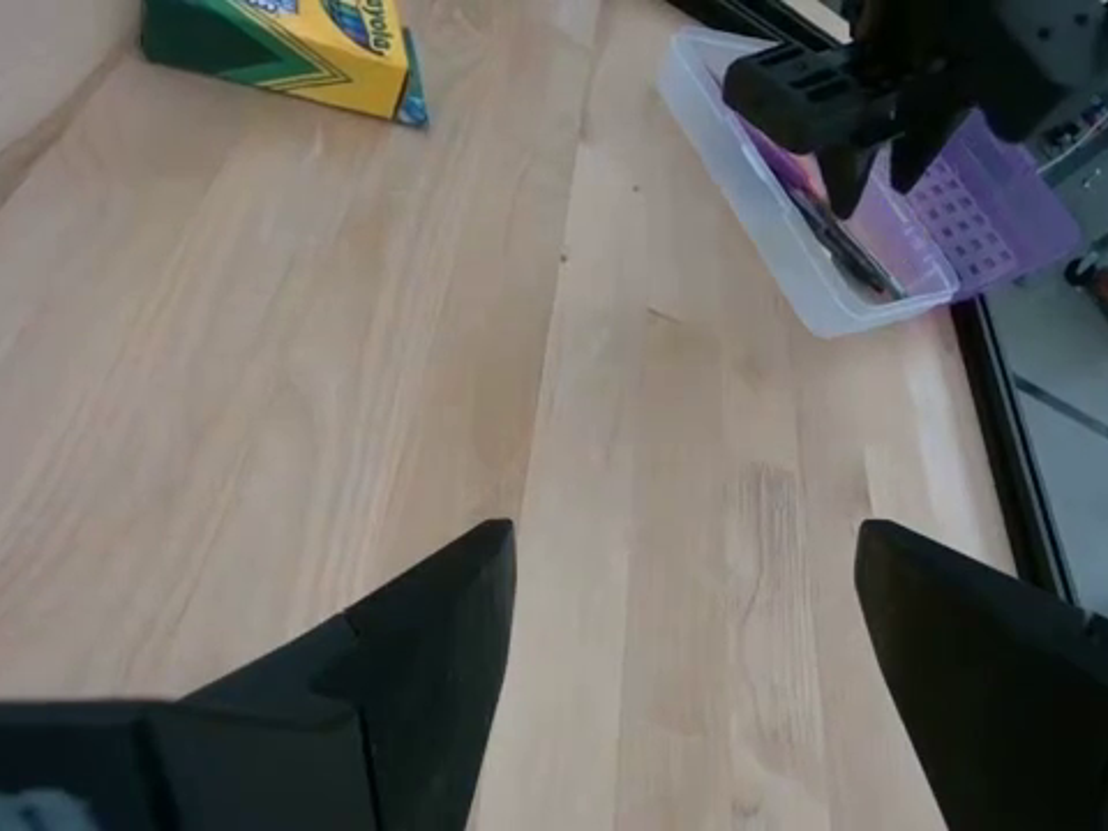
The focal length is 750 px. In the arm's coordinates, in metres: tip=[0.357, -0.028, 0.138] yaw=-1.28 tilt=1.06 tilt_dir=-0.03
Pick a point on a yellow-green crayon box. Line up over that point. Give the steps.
Yellow-green crayon box: pixel (319, 49)
Where the gripper would land: (397, 744)
Offset right in the picture: about -0.086 m
Offset up in the picture: about 0.248 m
Picture right, in the arm's axes = (cos(yaw), sin(yaw)) = (cos(-1.28), sin(-1.28)) = (0.287, -0.958)
Picture up, in the arm's axes = (-sin(yaw), cos(yaw)) = (0.958, 0.287)
Move = offset right * picture right + offset up * picture up = -0.086 * (0.287, -0.958) + 0.248 * (0.958, 0.287) = (0.213, 0.154) m
Goal = tip + move = (0.357, -0.028) + (0.213, 0.154) = (0.570, 0.126) m
Length of the move = sqrt(0.213^2 + 0.154^2) = 0.263 m
Lined up to begin with (within 0.02 m)? 0.263 >= 0.02, so no
